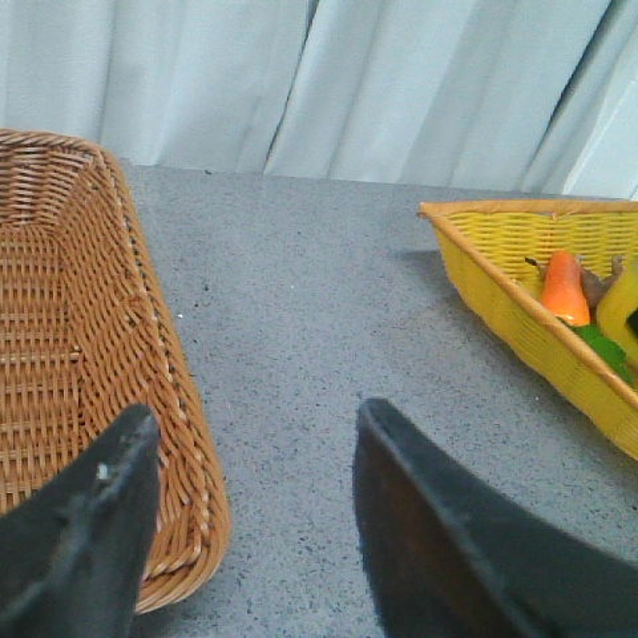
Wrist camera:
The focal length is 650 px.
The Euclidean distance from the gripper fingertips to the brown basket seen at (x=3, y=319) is 297 mm.
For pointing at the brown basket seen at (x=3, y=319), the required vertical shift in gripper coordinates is down.
